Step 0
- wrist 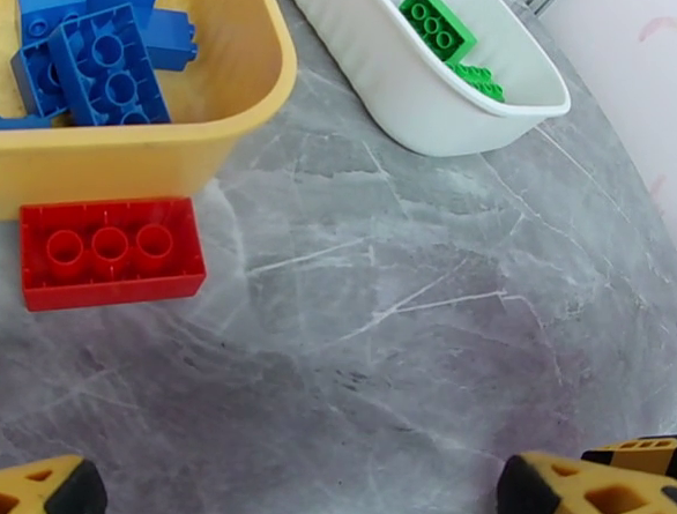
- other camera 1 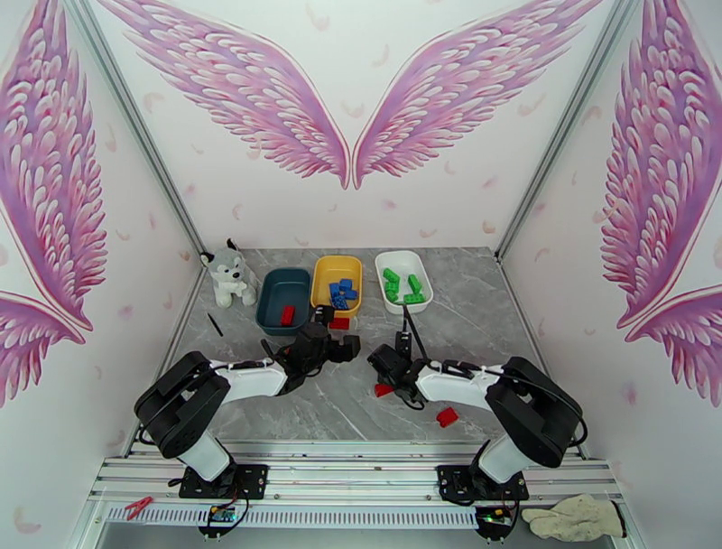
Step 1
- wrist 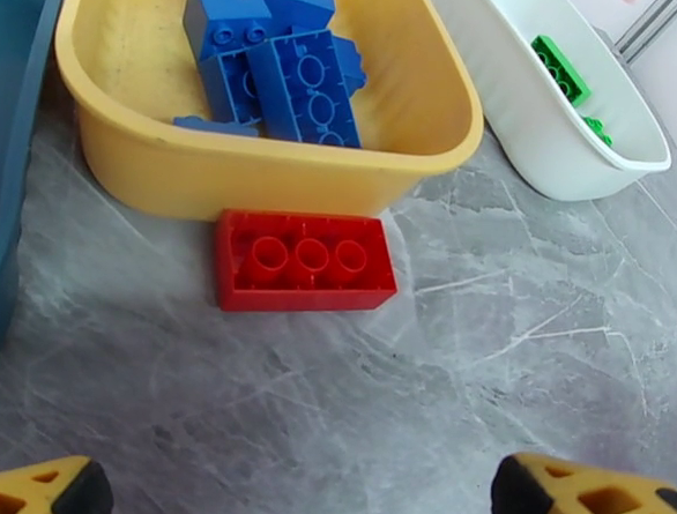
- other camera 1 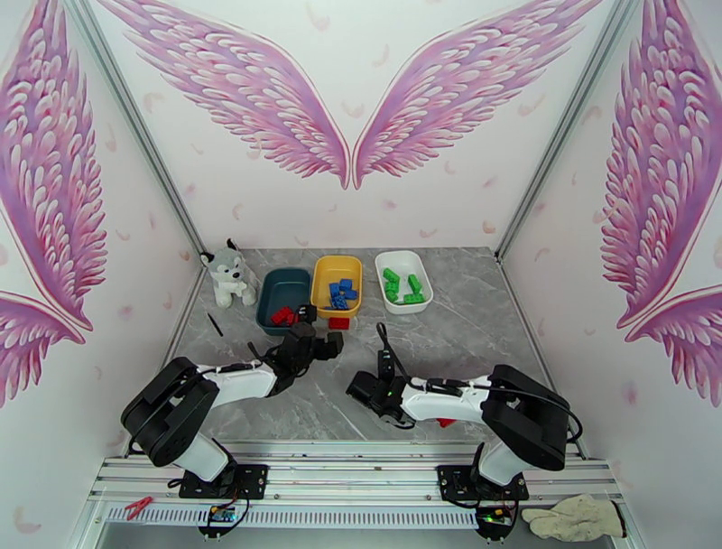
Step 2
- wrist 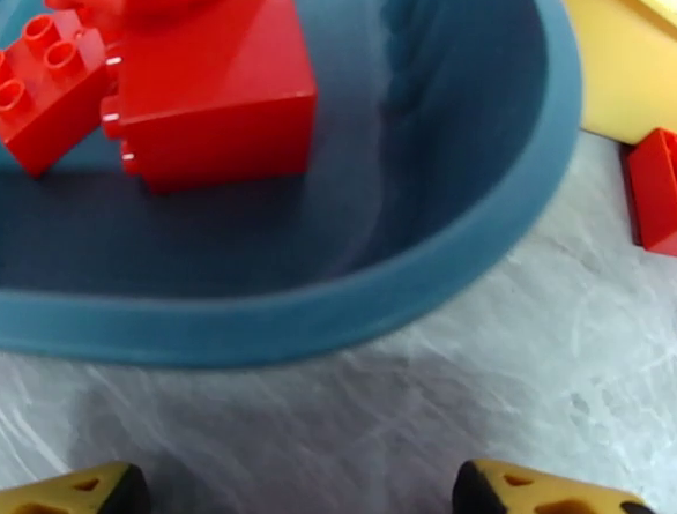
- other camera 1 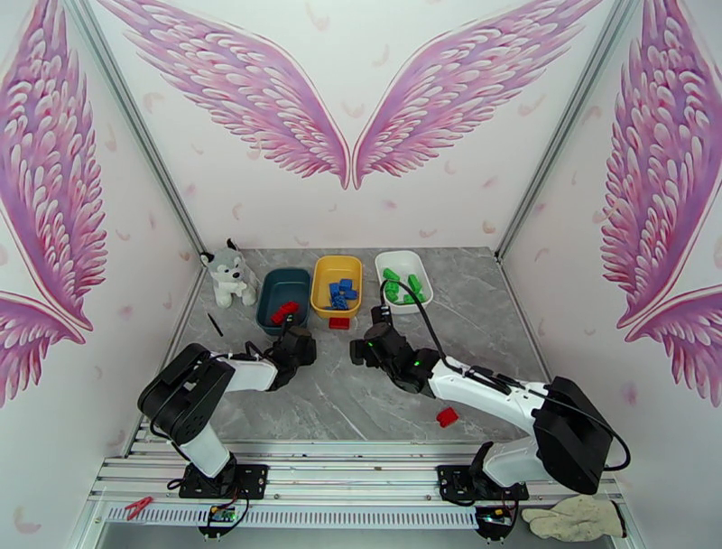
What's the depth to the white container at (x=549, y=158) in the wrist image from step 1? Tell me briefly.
About 26.1 cm from the camera.
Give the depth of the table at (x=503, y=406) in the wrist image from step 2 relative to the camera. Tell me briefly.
10.6 cm.
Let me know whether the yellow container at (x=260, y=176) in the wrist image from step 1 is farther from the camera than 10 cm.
yes
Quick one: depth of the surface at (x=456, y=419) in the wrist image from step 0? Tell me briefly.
21.3 cm from the camera.
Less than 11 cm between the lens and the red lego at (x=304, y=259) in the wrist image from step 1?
no
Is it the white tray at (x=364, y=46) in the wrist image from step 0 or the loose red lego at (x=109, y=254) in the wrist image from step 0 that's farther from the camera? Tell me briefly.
The white tray sits farther back.
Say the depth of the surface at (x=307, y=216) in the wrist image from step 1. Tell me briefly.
Approximately 17.9 cm.
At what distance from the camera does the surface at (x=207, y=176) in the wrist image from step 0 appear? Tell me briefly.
That's 17.2 cm.
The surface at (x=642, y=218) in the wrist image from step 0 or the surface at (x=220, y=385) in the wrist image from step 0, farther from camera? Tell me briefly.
That would be the surface at (x=642, y=218) in the wrist image from step 0.
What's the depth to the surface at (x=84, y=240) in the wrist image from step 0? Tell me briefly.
14.7 cm from the camera.
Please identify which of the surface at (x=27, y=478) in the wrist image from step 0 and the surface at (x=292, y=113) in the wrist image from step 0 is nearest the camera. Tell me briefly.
That's the surface at (x=27, y=478) in the wrist image from step 0.
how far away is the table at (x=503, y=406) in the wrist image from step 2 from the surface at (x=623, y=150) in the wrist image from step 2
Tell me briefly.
About 9.3 cm.
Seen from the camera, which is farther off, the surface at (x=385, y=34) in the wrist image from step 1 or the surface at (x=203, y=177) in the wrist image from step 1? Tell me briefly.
That's the surface at (x=385, y=34) in the wrist image from step 1.
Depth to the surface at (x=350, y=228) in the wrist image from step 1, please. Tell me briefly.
The surface at (x=350, y=228) in the wrist image from step 1 sits about 18.8 cm away.
